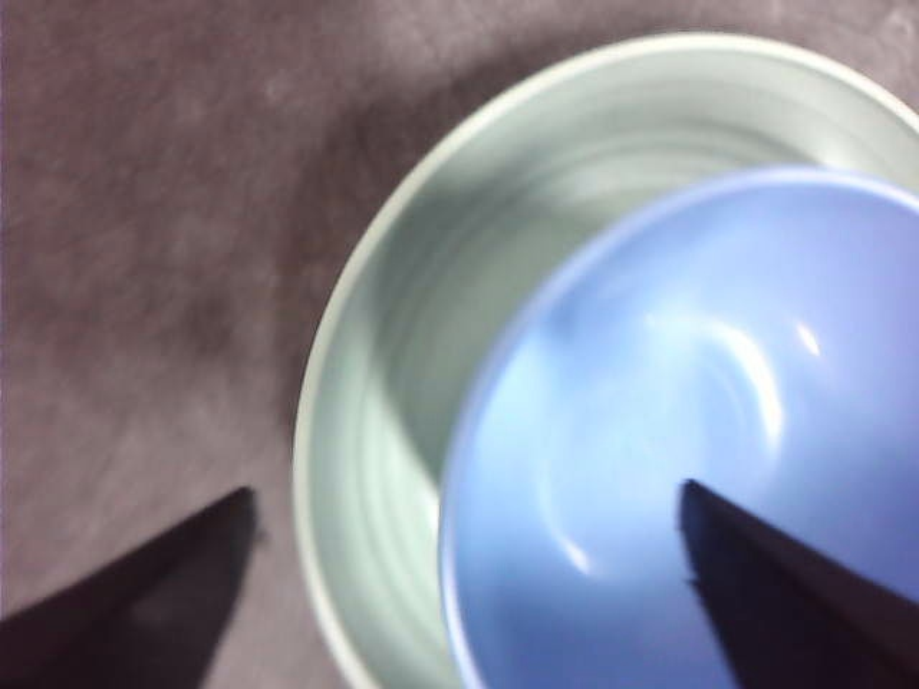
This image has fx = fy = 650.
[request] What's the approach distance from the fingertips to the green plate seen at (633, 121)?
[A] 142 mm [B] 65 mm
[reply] B
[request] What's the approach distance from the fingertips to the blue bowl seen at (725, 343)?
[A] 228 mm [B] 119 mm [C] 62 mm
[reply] C
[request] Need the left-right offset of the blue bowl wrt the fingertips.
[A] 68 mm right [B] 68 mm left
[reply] A
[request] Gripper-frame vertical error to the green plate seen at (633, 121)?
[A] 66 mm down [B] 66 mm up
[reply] B
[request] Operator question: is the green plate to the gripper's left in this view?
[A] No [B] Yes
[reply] A
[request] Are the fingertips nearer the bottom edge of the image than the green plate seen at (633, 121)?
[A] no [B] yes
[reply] B
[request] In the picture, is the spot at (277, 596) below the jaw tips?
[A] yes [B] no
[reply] A
